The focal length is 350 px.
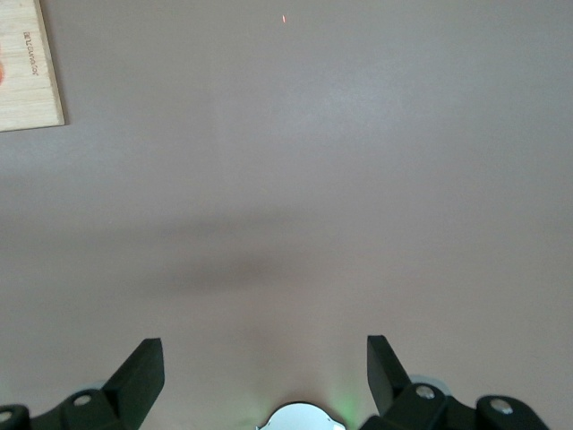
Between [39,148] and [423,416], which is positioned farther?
[39,148]

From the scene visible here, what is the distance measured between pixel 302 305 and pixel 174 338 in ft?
0.898

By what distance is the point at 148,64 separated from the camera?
609 mm

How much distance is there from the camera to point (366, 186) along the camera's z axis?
2.080 ft

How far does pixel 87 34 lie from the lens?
60.4 centimetres

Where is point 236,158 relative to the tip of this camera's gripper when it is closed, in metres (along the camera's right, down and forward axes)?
(-0.084, -0.166, 0.471)

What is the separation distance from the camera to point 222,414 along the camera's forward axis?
29.13 inches

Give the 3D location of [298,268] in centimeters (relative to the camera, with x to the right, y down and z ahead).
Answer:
(1.9, 10.0, 66.9)

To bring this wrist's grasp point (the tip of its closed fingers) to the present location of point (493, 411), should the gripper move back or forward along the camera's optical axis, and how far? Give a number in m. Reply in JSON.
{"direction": "back", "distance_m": 0.071}

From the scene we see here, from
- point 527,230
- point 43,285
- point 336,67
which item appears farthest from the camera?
point 43,285

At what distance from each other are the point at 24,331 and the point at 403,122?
2.843 ft

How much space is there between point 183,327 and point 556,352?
0.744 metres

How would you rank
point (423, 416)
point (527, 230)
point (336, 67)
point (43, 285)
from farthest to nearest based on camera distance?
1. point (43, 285)
2. point (527, 230)
3. point (336, 67)
4. point (423, 416)

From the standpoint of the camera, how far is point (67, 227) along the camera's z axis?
67.4 cm

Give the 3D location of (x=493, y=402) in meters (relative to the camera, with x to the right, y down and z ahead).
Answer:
(0.058, 0.053, 0.097)

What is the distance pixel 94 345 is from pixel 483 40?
939mm

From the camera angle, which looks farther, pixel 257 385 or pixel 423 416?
pixel 257 385

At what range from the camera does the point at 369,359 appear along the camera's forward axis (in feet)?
0.480

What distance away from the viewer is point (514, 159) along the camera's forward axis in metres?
0.613

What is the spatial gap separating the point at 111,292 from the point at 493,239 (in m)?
0.751

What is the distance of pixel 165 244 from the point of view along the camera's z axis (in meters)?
0.672

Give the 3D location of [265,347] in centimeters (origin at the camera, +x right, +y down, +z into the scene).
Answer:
(-4.8, 26.6, 70.5)

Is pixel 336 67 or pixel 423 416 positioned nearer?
pixel 423 416

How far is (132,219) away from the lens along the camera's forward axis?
2.184 ft

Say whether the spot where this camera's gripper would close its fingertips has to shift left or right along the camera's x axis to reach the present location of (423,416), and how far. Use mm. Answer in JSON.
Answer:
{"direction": "right", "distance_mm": 48}

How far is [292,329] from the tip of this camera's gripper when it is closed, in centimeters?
55.7

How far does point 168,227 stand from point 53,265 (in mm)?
257
